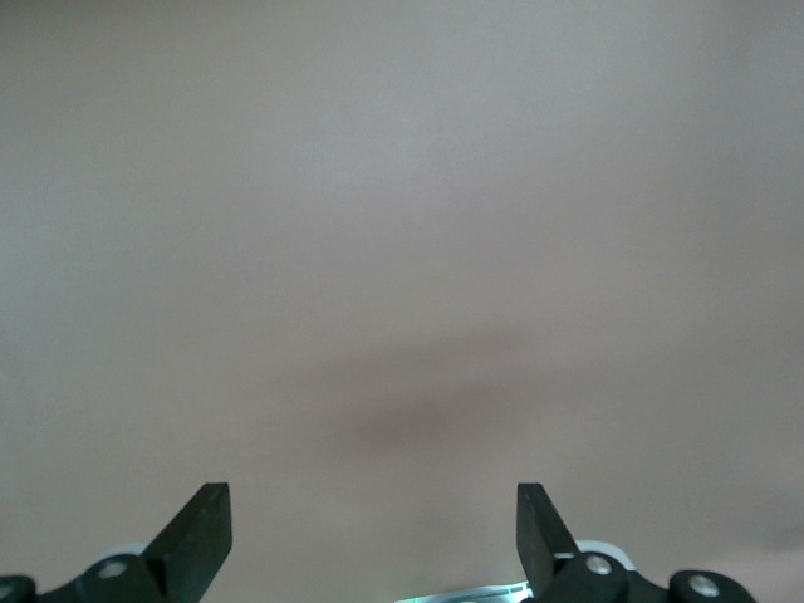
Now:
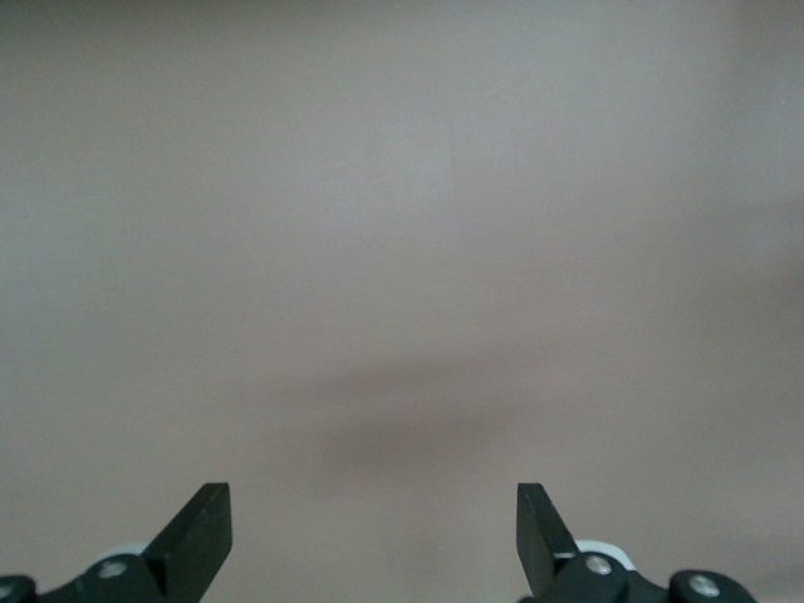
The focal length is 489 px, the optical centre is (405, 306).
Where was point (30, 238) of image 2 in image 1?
[12, 224]
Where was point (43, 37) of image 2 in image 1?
out of view
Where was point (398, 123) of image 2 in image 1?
[375, 73]
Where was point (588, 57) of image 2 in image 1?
out of view
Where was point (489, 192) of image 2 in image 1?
[476, 141]
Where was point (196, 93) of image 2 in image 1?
[162, 59]
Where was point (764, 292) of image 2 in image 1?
[782, 227]
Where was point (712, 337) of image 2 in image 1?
[726, 279]
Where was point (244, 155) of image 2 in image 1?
[217, 121]
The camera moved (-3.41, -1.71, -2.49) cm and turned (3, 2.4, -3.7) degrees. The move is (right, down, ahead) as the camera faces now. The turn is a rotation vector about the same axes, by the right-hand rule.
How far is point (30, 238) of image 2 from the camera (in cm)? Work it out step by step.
Match in image 1: (12, 224)
Lens distortion: small
Corrected for the turn = (12, 224) rotated by (-3, -2.4, 3.7) degrees = (-14, 221)
Parallax in x = -14 - 30 = -44 px
Pixels from centre = -14 - 405 = -419 px
Depth = (focal length * move right - pixels from centre * move ahead) / parallax = (489 * (-3.41) - (-419) * (-2.49)) / (-44) = (-1667.49 - 1043.31) / (-44) = -2710.8 / (-44) = 61.6 cm
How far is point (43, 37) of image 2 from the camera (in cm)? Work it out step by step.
Match in image 1: out of view, so can't triangulate
Depth by eye ~ 58.0 cm
